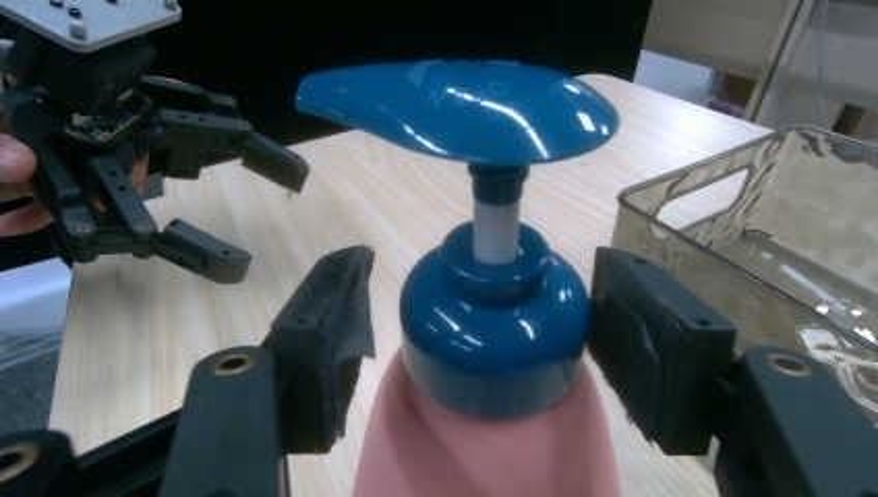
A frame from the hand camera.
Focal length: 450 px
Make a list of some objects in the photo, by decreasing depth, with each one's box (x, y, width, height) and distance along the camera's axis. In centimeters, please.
- clear plastic bin: [0, 259, 70, 114]; 110.7 cm
- clear plastic bin: [613, 126, 265, 301]; 29.4 cm

